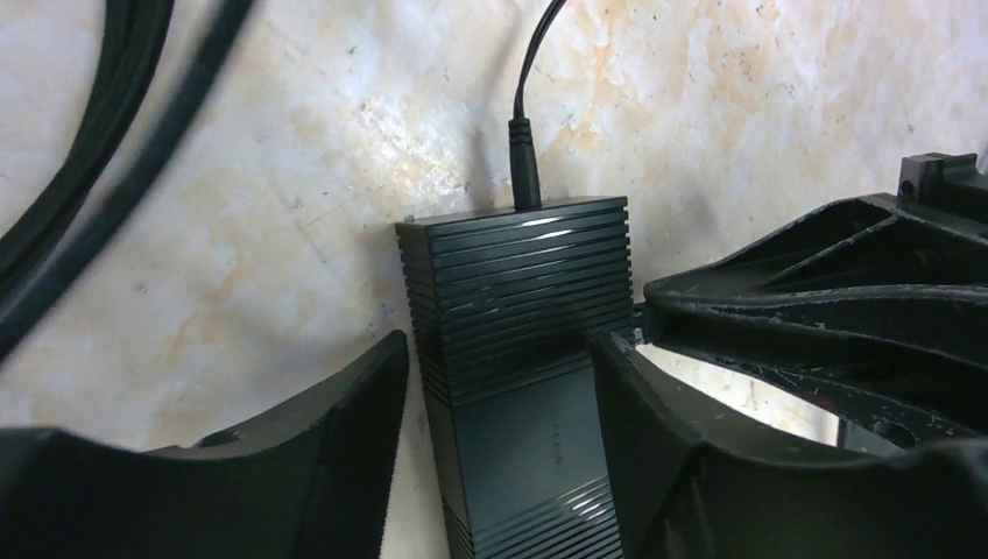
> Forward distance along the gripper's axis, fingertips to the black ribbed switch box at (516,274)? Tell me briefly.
About 1.0 cm, forward only.
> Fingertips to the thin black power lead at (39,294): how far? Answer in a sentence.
Distance is 11.1 cm.
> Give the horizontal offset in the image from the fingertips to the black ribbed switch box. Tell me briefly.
0.4 cm to the right, roughly.
